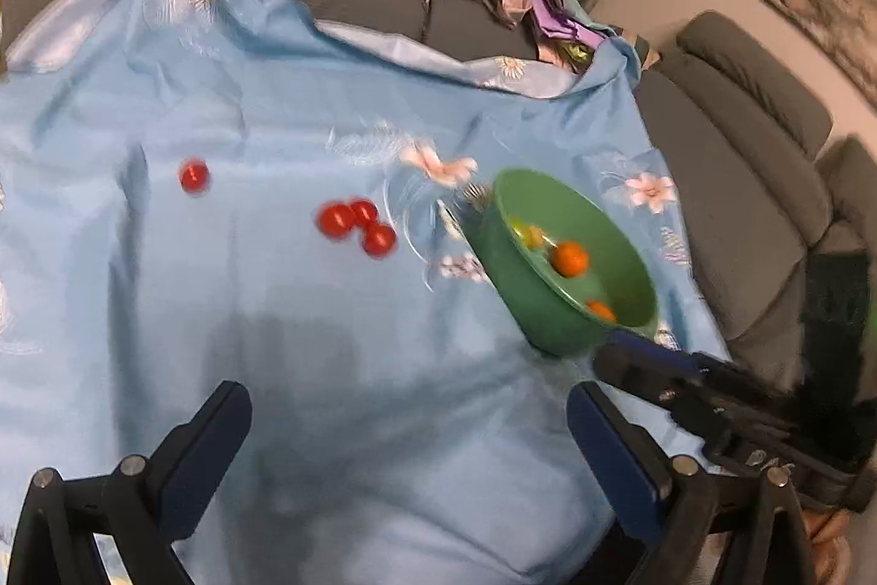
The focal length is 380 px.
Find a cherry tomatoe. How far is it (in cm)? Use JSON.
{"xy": [335, 219], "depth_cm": 30.4}
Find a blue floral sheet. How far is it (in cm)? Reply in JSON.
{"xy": [411, 484], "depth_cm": 20.5}
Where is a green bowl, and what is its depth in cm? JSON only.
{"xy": [547, 303], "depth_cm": 27.4}
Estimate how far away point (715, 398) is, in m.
0.105
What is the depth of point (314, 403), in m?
0.221
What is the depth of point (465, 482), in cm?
22.2
